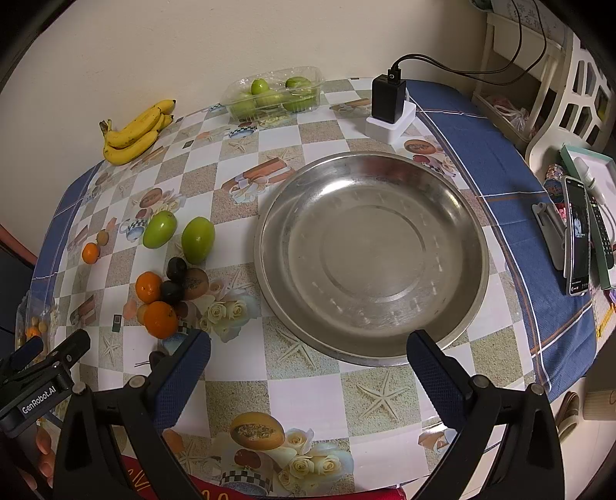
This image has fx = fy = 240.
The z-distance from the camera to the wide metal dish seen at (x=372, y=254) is 9 in.
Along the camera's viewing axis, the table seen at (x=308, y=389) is 8 in out.
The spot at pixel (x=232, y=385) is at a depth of 8 in.
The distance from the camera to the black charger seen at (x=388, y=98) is 10 in.
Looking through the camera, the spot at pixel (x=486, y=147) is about 12 in away.
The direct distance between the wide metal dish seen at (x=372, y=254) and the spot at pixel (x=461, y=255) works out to 4 in.
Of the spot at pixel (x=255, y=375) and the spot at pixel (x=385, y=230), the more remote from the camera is the spot at pixel (x=385, y=230).
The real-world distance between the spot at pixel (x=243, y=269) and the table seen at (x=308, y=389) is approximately 6 in.
